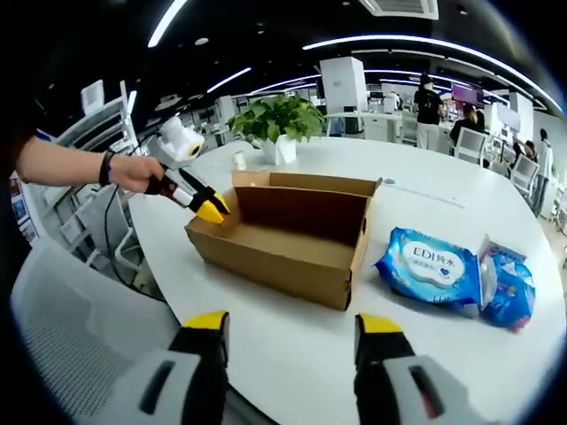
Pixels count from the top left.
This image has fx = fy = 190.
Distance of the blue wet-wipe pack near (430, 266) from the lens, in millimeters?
The depth is 211 mm.
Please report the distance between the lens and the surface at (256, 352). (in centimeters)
Estimated at 19.4 cm.
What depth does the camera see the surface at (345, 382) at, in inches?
5.8 in from the camera.
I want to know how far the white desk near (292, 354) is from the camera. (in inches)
Approximately 7.4 in.
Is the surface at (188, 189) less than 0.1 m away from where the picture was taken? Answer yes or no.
no
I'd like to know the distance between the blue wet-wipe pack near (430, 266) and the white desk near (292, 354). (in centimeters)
~22.1 cm
